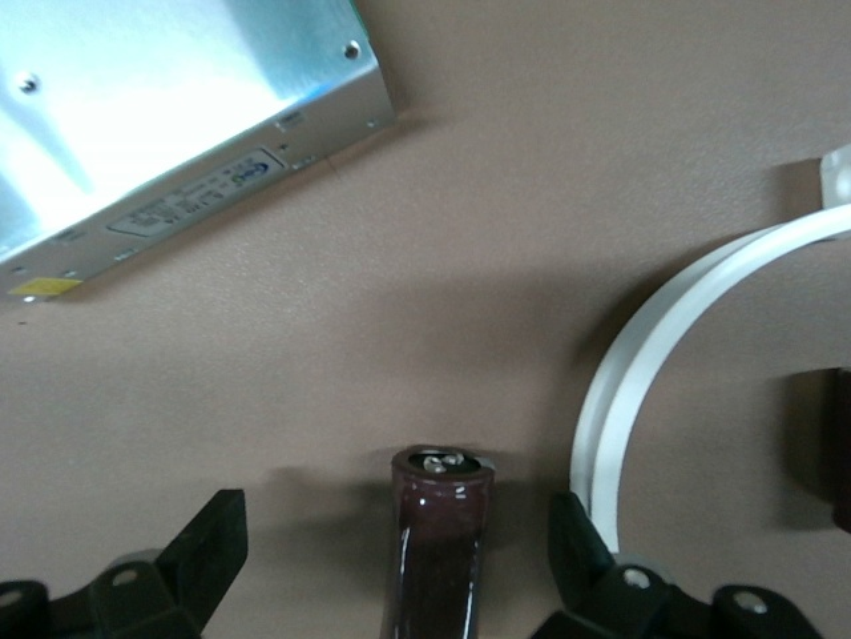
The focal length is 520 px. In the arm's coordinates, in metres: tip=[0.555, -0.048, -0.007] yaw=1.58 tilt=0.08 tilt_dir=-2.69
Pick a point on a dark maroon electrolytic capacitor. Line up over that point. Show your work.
Dark maroon electrolytic capacitor: at (439, 534)
Going straight down, the gripper lands at: (397, 520)
Gap right in the picture ≈ 0.014 m
Gap up in the picture ≈ 0.006 m (measured in the arm's xy plane; from this camera angle, the point appears below the landing spot)
Picture right, in the arm's axes = (cos(yaw), sin(yaw)) = (cos(1.58), sin(1.58)) = (-0.009, 1.000)
Picture up, in the arm's axes = (-sin(yaw), cos(yaw)) = (-1.000, -0.009)
Move = gap right · picture right + gap up · picture up = 0.014 · (-0.009, 1.000) + 0.006 · (-1.000, -0.009) = (-0.006, 0.014) m
Goal = tip + move = (0.555, -0.048) + (-0.006, 0.014) = (0.549, -0.034) m
Length of the move = √((-0.006)² + 0.014²) = 0.015 m
Already lined up (within 0.02 m)? 0.015 < 0.02, so yes
